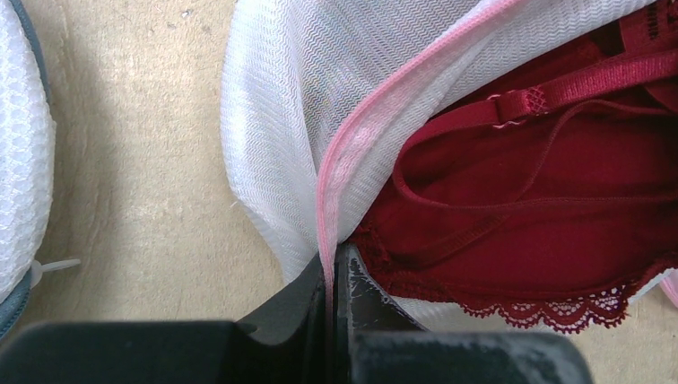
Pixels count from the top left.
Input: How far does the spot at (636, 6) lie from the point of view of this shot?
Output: 103 millimetres
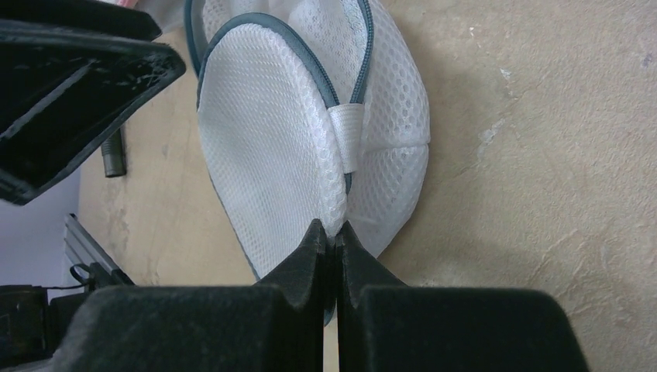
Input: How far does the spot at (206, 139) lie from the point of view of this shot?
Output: 214 millimetres
